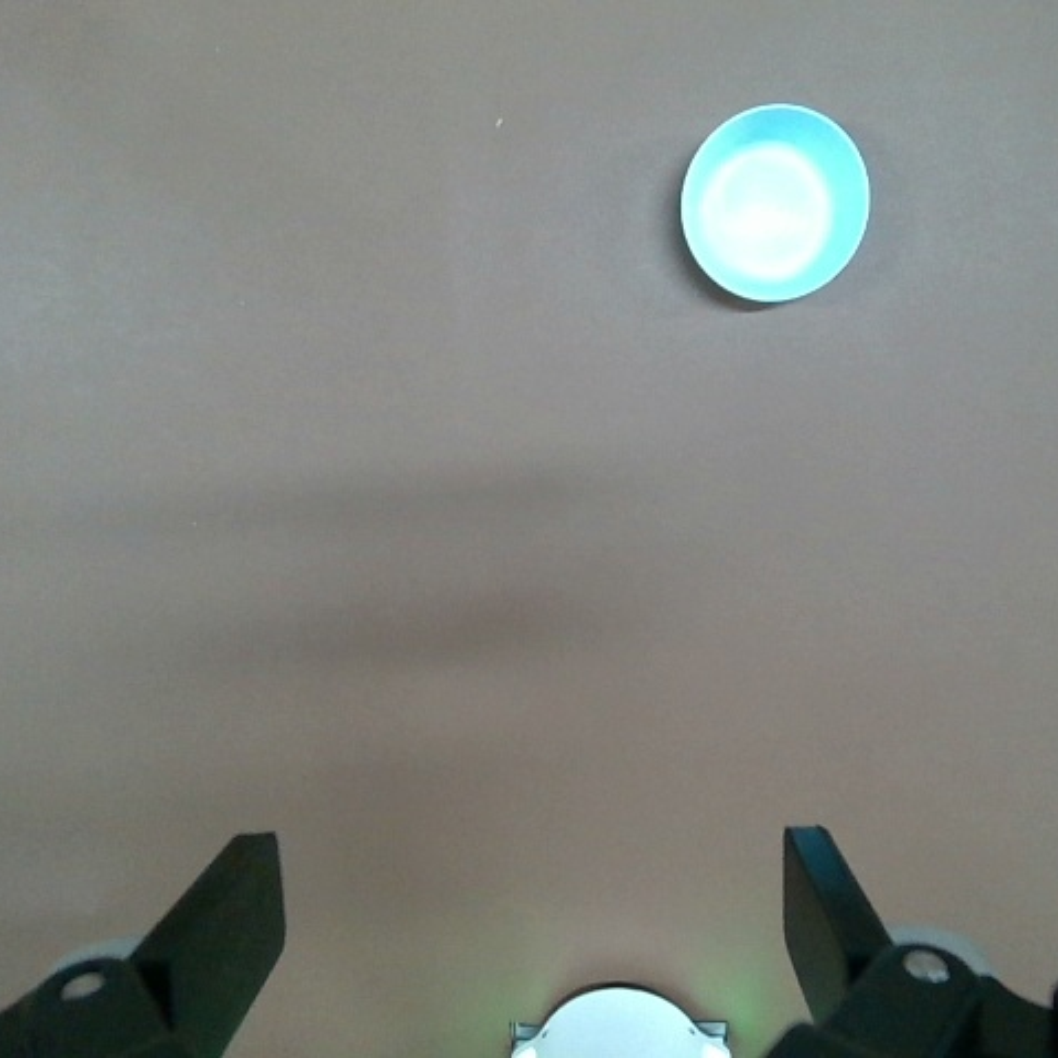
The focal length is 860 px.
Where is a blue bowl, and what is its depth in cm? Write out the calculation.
Position in the image: (776, 181)
Edge pixels: (706, 272), (845, 133)
Apparent size = sqrt((845 - 706)**2 + (272 - 133)**2) = 197 px
Actual size ~ 12.2 cm
Distance from the camera = focal length * actual size / apparent size = 860 * 12.2 / 197 = 53.3 cm
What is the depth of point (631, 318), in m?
0.598
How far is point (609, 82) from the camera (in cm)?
56.7
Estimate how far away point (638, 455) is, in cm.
61.8
